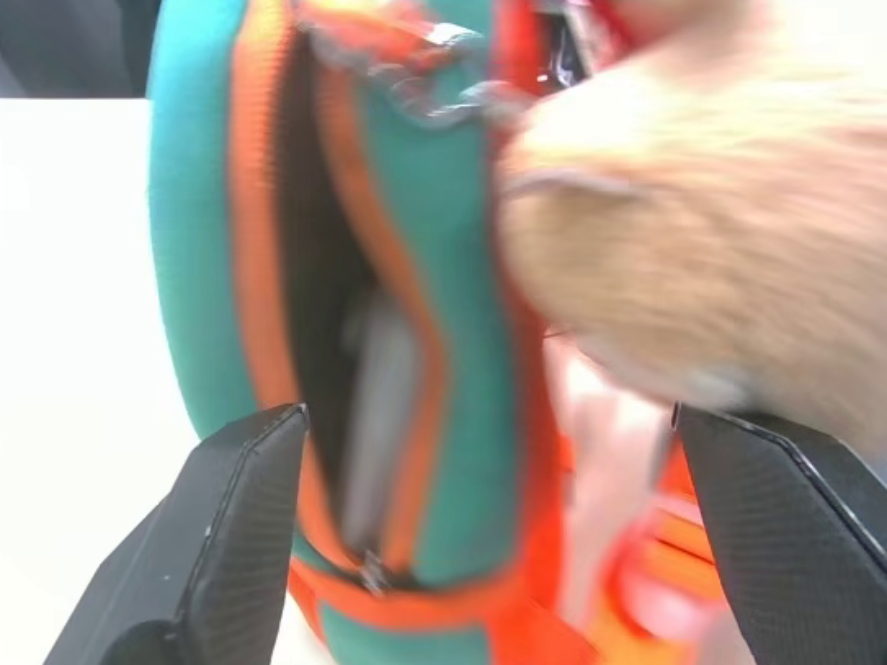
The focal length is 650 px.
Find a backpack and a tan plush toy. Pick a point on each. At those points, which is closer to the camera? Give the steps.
Backpack: pixel (222, 262), depth ≈ 11.4 cm
Tan plush toy: pixel (730, 227), depth ≈ 8.0 cm
Depths: 8.0 < 11.4
Closer to the camera: tan plush toy
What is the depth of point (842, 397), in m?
0.082
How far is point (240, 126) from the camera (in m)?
0.105
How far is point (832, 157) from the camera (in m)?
0.079
